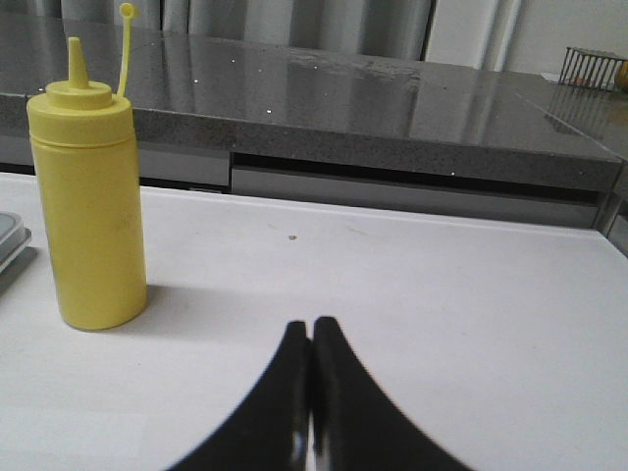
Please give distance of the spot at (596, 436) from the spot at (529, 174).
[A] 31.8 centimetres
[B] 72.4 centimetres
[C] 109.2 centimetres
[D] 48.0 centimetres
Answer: [A]
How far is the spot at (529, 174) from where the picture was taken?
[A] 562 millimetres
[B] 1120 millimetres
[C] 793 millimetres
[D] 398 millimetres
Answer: [A]
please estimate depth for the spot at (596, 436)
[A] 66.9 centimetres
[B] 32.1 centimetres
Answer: [B]
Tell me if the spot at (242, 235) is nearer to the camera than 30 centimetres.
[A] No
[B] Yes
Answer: [A]
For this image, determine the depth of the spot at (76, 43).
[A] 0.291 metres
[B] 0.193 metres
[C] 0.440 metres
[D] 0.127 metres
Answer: [A]
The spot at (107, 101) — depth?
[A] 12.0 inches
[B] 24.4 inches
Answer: [A]
